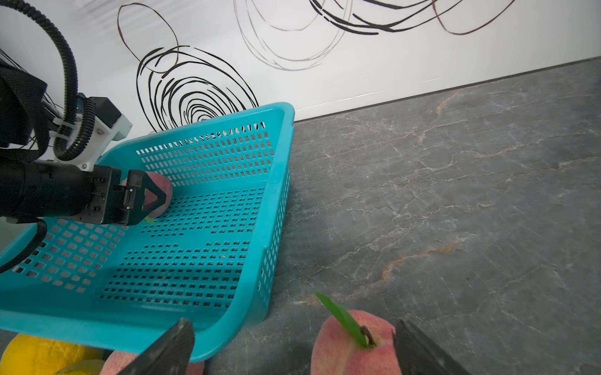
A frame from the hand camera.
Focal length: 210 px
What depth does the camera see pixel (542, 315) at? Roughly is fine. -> 6 inches
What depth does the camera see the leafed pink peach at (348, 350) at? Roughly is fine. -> 5 inches
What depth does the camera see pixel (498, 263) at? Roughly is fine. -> 7 inches
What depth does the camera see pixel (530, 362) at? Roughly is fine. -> 6 inches
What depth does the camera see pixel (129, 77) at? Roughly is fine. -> 19 inches
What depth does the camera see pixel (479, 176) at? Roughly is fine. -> 10 inches
